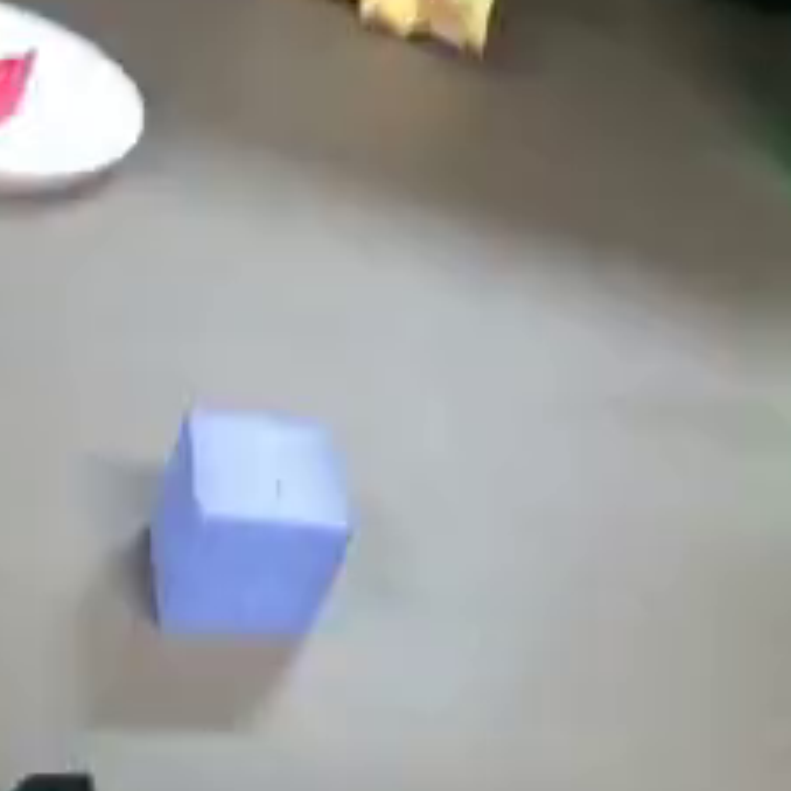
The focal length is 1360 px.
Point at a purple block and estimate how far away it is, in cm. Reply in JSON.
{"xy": [257, 516], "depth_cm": 50.1}
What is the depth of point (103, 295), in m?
0.67
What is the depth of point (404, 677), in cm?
55.4
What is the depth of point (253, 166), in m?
0.84
